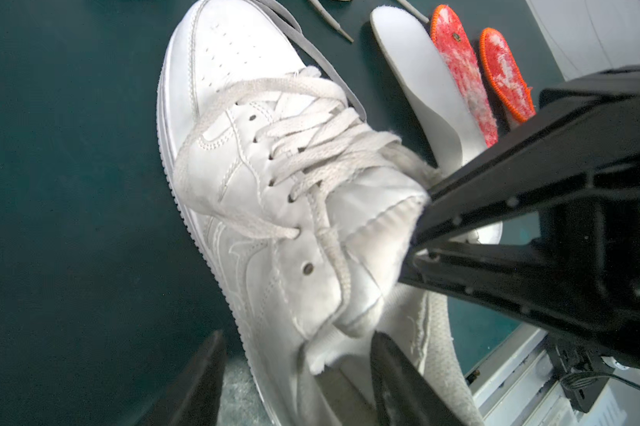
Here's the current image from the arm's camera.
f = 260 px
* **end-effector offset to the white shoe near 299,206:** Left 0.1cm, up 4.2cm, forward 2.7cm
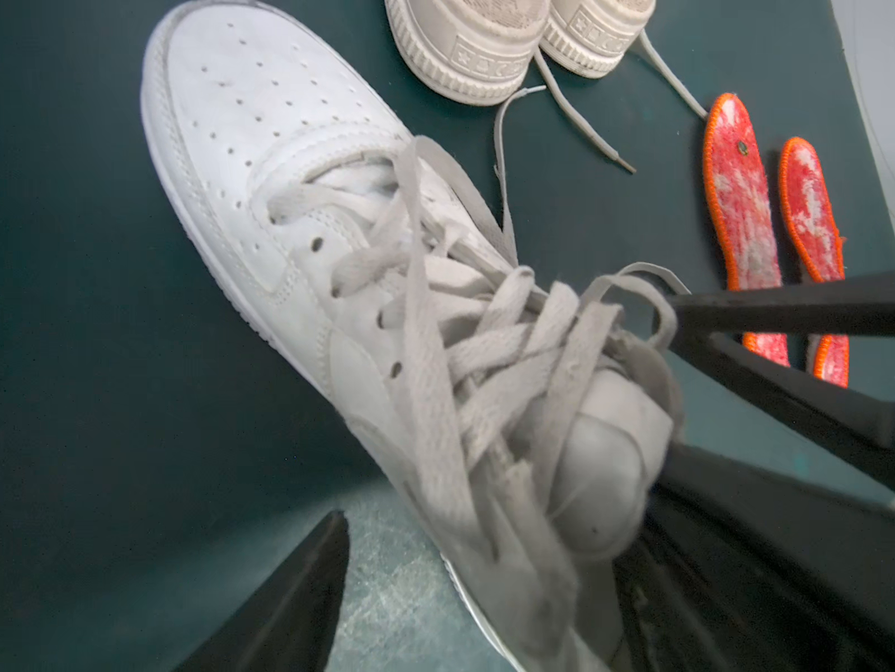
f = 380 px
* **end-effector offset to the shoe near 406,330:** Left 1.6cm, up 5.2cm, forward 0.9cm
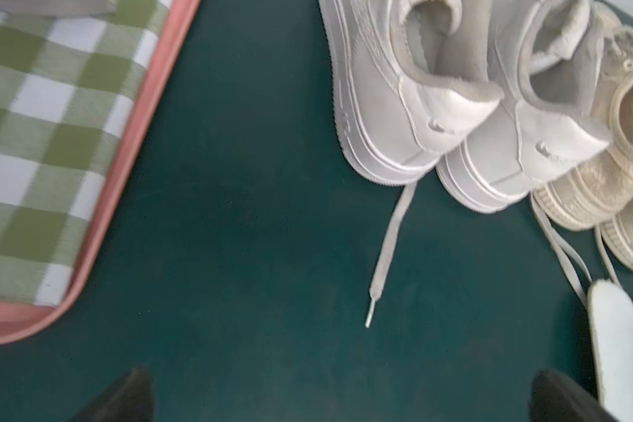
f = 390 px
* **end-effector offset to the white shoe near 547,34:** Right 14.7cm, up 4.7cm, forward 23.4cm
